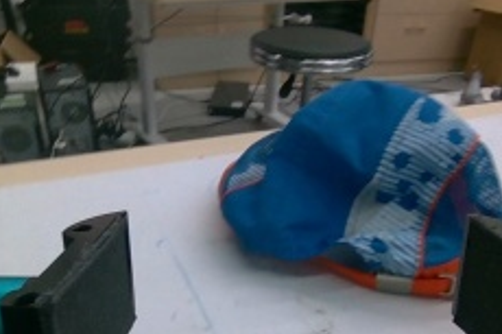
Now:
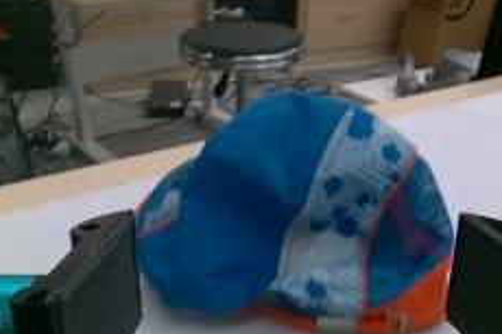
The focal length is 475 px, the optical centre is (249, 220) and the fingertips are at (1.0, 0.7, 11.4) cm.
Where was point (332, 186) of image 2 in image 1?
[400, 161]
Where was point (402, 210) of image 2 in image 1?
[461, 189]
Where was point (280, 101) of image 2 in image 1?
[358, 86]
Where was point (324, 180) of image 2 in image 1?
[393, 155]
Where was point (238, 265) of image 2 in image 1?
[311, 223]
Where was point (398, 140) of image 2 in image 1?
[462, 127]
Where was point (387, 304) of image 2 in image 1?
[441, 266]
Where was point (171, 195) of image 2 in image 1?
[255, 162]
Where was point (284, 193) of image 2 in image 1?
[357, 163]
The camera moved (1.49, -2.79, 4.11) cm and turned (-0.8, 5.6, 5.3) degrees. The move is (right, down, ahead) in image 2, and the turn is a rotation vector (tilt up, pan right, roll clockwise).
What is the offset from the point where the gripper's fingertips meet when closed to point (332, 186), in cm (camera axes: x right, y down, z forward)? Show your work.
In image 1: (400, 161)
Lens distortion: small
Corrected for the turn = (400, 161) rotated by (0.8, -5.6, -5.3) degrees = (344, 145)
Disparity in y = 145 − 186 = -41 px
Pixels from centre = 145 − 220 = -75 px
Depth = (focal length × move down − pixels from centre × move ahead) / disparity = (475 × (-2.79) − (-75) × 4.11) / (-41) = (-1325.25 − (-308.25)) / (-41) = -1017 / (-41) = 24.8 cm
Right of the camera = (x − centre x) × depth / focal length = (332 − 249) × 24.8 / 475 = 4.3 cm
Down from the camera = (y − centre y) × depth / focal length = (186 − 220) × 24.8 / 475 = -1.8 cm
From the fingertips = (right, down, depth) − fingertips = (4.3, -1.8, 24.8) − (1.0, 0.7, 11.4) = (3.3, -2.5, 13.4) cm
Between the fingers? no
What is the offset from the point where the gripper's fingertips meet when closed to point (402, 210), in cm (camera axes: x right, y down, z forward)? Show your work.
In image 1: (461, 189)
Lens distortion: small
Corrected for the turn = (461, 189) rotated by (0.8, -5.6, -5.3) degrees = (404, 167)
Disparity in y = 167 − 210 = -43 px
Pixels from centre = 167 − 220 = -53 px
Depth = (focal length × move down − pixels from centre × move ahead) / disparity = (475 × (-2.79) − (-53) × 4.11) / (-43) = (-1325.25 − (-217.83)) / (-43) = -1107.42 / (-43) = 25.8 cm
Right of the camera = (x − centre x) × depth / focal length = (402 − 249) × 25.8 / 475 = 8.3 cm
Down from the camera = (y − centre y) × depth / focal length = (210 − 220) × 25.8 / 475 = -0.5 cm
From the fingertips = (right, down, depth) − fingertips = (8.3, -0.5, 25.8) − (1.0, 0.7, 11.4) = (7.3, -1.2, 14.4) cm
Between the fingers? no
